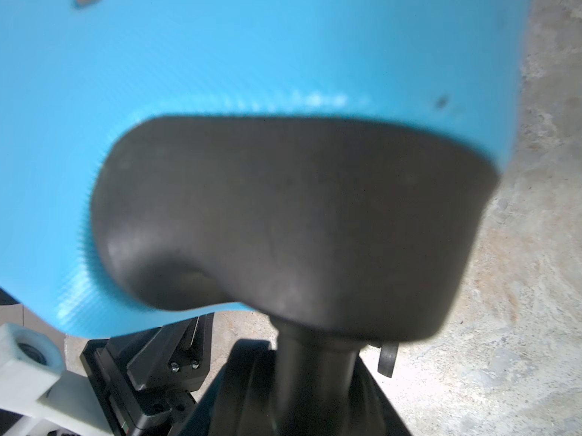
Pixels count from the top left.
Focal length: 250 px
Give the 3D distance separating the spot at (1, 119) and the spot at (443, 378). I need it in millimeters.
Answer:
~302 mm
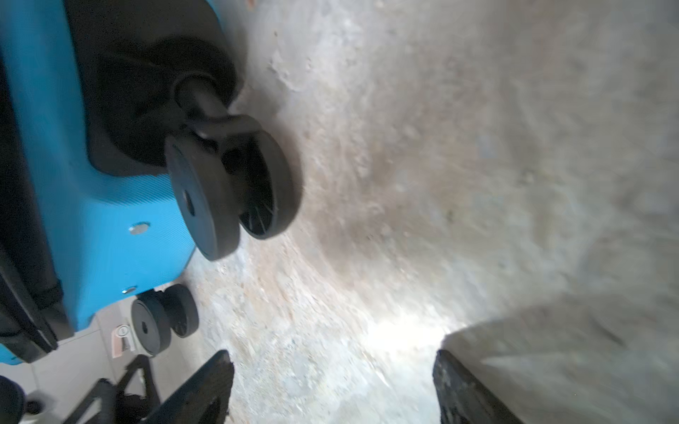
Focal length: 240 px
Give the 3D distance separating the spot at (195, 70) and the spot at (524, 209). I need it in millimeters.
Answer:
~146 mm
